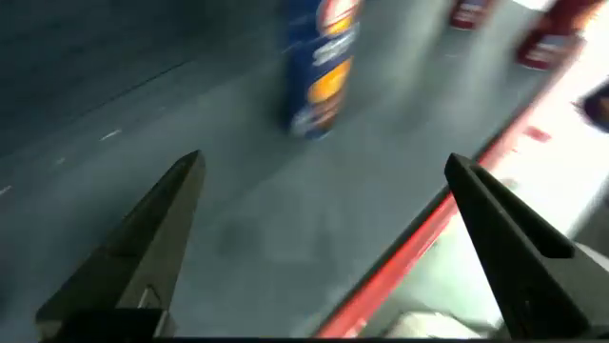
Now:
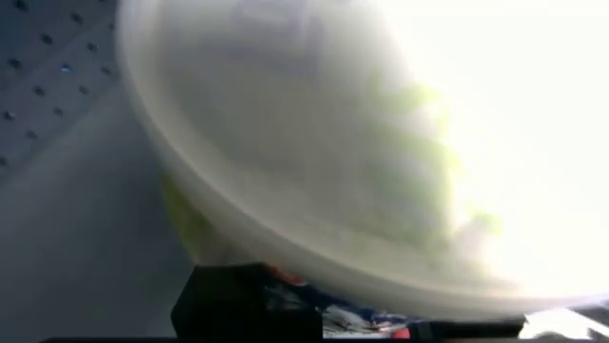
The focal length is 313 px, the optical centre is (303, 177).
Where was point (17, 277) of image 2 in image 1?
[203, 136]
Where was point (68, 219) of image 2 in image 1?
[233, 117]
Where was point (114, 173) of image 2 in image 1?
[261, 101]
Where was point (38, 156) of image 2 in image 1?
[225, 83]
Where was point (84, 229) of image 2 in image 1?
[239, 123]
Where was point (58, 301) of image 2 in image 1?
[219, 152]
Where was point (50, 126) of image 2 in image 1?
[236, 68]
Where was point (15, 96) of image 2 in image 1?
[231, 45]
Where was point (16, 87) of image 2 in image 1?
[233, 40]
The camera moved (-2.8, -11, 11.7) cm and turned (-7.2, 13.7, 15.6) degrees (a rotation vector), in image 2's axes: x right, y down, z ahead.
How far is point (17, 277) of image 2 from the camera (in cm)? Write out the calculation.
Match in image 1: (203, 136)
Lens distortion: small
Without the rotation = (203, 136) rotated by (7.2, -13.7, -15.6) degrees = (95, 132)
Parallax in y = 132 − 277 = -145 px
Pixels from centre = 132 − 177 = -45 px
Depth = (focal length × move down − pixels from centre × move ahead) / parallax = (313 × (-11) − (-45) × 11.7) / (-145) = (-3443 − (-526.5)) / (-145) = -2916.5 / (-145) = 20.1 cm
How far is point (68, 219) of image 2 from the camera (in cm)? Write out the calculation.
Match in image 1: (233, 117)
Lens distortion: small
Without the rotation = (233, 117) rotated by (7.2, -13.7, -15.6) degrees = (124, 102)
Parallax in y = 102 − 219 = -117 px
Pixels from centre = 102 − 177 = -75 px
Depth = (focal length × move down − pixels from centre × move ahead) / parallax = (313 × (-11) − (-75) × 11.7) / (-117) = (-3443 − (-877.5)) / (-117) = -2565.5 / (-117) = 21.9 cm
